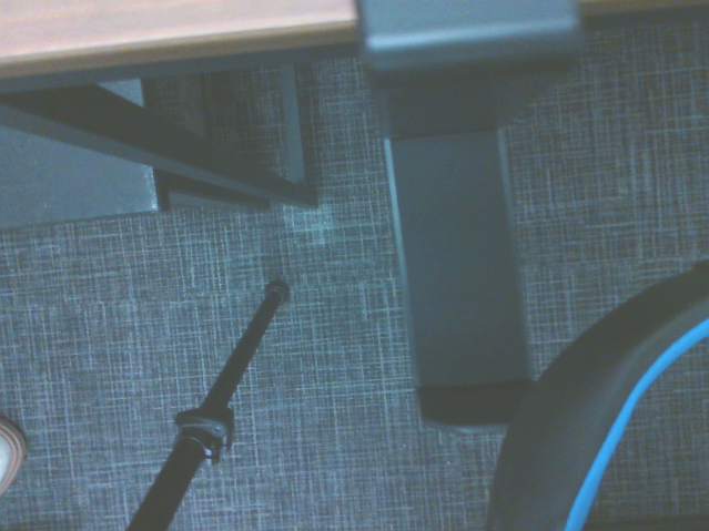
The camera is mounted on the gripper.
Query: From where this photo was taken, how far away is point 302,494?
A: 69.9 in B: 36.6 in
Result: B: 36.6 in
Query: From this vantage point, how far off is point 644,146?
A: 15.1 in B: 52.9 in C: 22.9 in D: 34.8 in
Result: D: 34.8 in
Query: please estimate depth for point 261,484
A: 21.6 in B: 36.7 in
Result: B: 36.7 in
